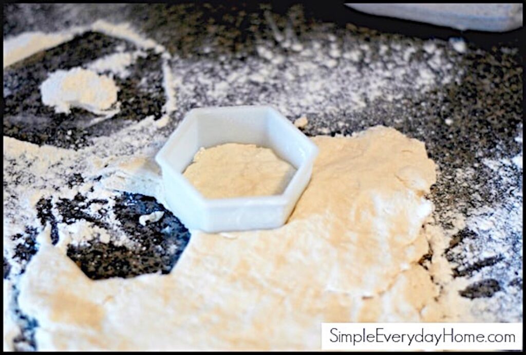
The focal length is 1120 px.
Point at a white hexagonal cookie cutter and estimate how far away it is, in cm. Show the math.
Position in the image: (236, 132)
Edge pixels: (163, 183), (318, 150)
Size in the image = √((318 - 163)² + (183 - 150)²) = 158 px
Actual size ≈ 7.6 cm
Distance = focal length × actual size / size in the image = 1120 × 7.6 / 158 = 53.9 cm
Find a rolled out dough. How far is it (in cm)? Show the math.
Position in the image: (265, 268)
Edge pixels: (38, 335), (429, 212)
Size in the image = √((429 - 38)² + (335 - 212)²) = 410 px
Actual size ≈ 18.6 cm
Distance = focal length × actual size / size in the image = 1120 × 18.6 / 410 = 50.8 cm
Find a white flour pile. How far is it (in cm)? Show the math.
Position in the image: (79, 91)
Edge pixels: (40, 89), (116, 92)
Size in the image = √((116 - 40)² + (92 - 89)²) = 76 px
Actual size ≈ 4.3 cm
Distance = focal length × actual size / size in the image = 1120 × 4.3 / 76 = 63.4 cm
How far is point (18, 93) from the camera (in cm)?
63.8
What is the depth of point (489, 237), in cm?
54.5
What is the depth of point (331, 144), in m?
0.581
